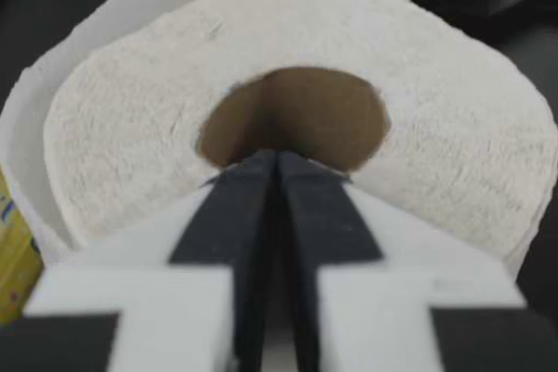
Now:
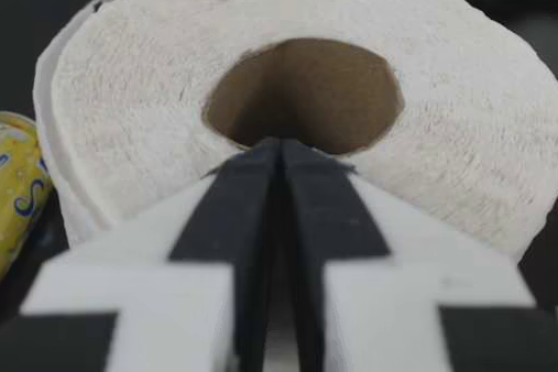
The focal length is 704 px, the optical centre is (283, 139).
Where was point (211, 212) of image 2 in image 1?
on the gripper
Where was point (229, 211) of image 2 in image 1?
on the gripper
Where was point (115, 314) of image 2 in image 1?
on the gripper
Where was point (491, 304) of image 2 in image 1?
on the gripper
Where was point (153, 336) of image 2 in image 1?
on the gripper
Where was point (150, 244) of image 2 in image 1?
on the gripper
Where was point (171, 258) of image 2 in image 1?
on the gripper
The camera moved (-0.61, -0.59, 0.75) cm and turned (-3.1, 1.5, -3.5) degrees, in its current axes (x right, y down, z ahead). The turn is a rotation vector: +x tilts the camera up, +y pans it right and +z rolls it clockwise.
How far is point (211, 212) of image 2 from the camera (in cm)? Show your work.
In image 1: it moves with the camera, so can't triangulate
Depth ≈ 8.2 cm
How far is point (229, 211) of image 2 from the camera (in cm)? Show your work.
In image 1: it moves with the camera, so can't triangulate
Depth ≈ 8.3 cm
